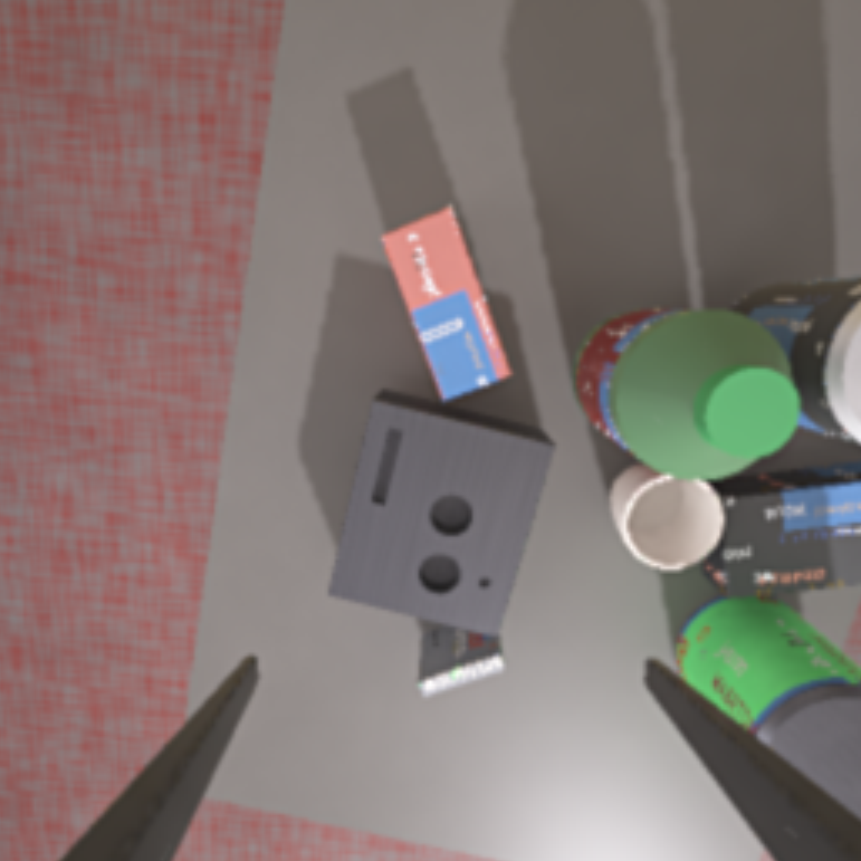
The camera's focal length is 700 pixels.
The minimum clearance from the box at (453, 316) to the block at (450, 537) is 0.8 cm.
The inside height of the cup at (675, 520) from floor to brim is 4.6 cm.
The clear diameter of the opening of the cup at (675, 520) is 4.5 cm.
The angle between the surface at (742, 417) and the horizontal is 0 degrees.
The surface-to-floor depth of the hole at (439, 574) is 1.5 cm.
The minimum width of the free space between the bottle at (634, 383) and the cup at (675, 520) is 1.1 cm.
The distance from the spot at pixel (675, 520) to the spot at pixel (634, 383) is 14.7 cm.
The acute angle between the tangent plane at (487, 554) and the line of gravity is 90 degrees.
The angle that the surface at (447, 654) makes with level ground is 89 degrees.
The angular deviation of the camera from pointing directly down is 9 degrees.
